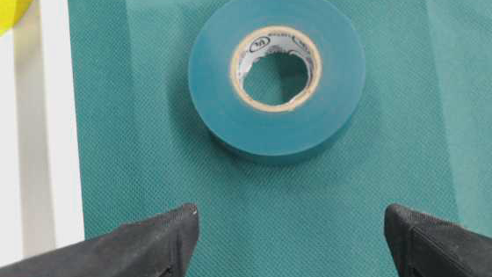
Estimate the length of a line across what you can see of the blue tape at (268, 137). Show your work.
Physical size: about 7.2 cm
Opposite edges: (203, 27), (347, 119)
Apparent size = sqrt((347 - 203)^2 + (119 - 27)^2) = 171 px
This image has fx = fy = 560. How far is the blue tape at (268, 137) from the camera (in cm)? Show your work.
Depth = focal length * physical size / apparent size = 560 * 7.2 / 171 = 23.6 cm
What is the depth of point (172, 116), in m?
0.244
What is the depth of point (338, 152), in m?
0.237
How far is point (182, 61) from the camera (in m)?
0.250
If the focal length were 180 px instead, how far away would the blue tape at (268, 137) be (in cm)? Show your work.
Depth = focal length * physical size / apparent size = 180 * 7.2 / 171 = 7.6 cm
